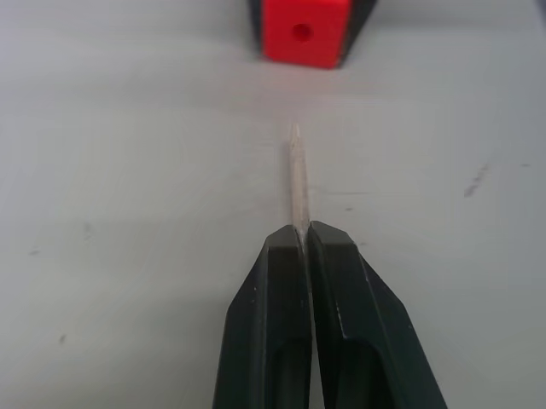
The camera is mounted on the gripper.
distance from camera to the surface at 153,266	10 cm
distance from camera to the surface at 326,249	7 cm
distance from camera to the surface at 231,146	12 cm
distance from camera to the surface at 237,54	14 cm
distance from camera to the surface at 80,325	9 cm
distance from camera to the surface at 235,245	10 cm
